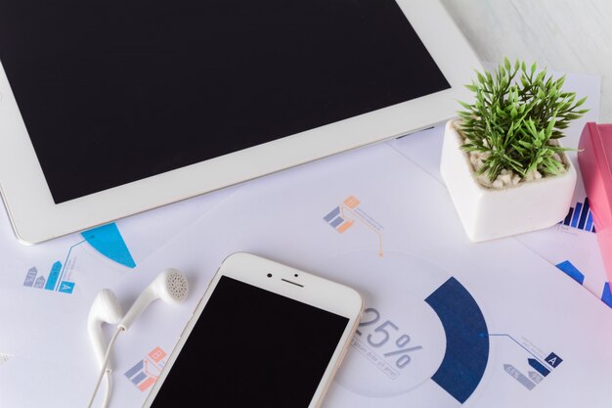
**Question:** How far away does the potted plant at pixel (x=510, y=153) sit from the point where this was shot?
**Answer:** 53.5 centimetres.

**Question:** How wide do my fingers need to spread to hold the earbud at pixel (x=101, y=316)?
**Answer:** 1.5 centimetres.

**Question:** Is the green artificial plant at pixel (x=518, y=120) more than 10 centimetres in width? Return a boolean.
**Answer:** False

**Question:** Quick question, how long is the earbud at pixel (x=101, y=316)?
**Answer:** 3.7 centimetres.

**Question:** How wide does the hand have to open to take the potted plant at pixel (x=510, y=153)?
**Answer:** 6.3 centimetres.

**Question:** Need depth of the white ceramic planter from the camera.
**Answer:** 54.5 centimetres.

